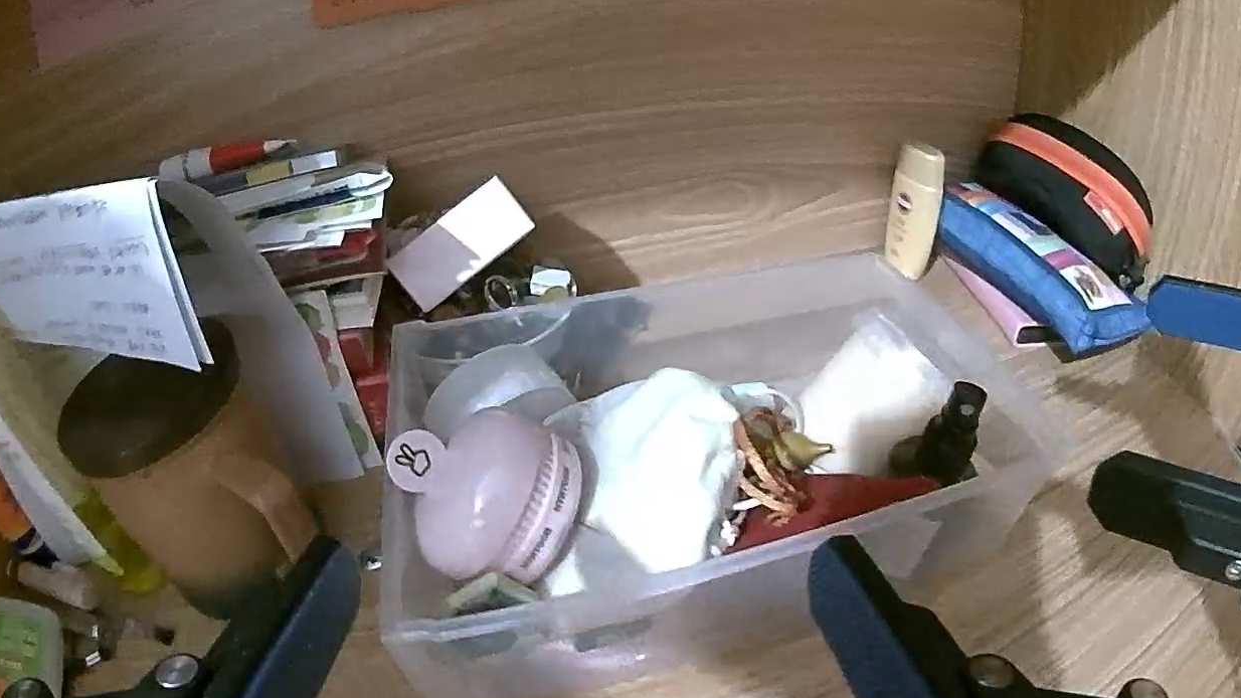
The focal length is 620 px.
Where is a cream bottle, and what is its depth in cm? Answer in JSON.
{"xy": [915, 206], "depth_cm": 38.3}
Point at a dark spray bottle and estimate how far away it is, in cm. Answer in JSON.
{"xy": [948, 433], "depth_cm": 19.2}
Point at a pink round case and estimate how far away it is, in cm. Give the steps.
Location: (499, 495)
Endpoints: (465, 580), (537, 420)
Size in the image = √((537 - 465)² + (580 - 420)²) = 175 px
Actual size ≈ 5.6 cm
Distance from the camera = focal length × actual size / size in the image = 620 × 5.6 / 175 = 19.8 cm
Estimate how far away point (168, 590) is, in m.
0.25
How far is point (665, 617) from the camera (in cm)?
18.4
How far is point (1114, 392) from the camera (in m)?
0.30
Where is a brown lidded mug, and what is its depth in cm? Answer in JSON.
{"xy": [182, 472], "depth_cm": 18.6}
